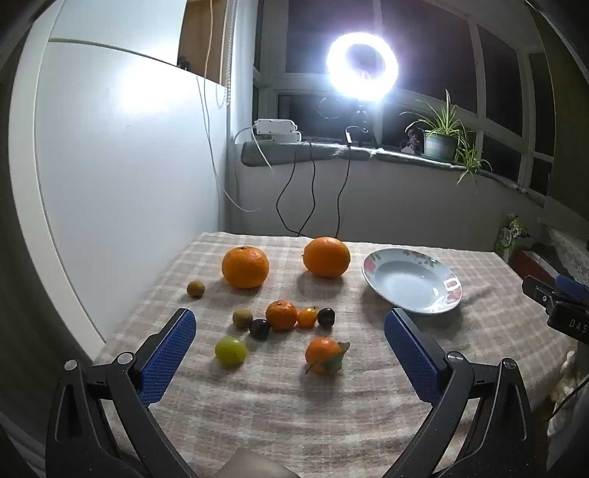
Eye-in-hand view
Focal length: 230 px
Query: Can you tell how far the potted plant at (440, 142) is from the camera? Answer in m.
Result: 0.643m
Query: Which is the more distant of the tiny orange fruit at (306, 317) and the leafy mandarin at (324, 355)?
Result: The tiny orange fruit
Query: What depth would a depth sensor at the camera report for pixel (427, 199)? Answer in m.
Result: 0.699m
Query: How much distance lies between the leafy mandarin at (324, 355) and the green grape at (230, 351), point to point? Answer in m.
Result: 0.096m
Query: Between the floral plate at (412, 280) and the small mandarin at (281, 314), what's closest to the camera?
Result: The small mandarin
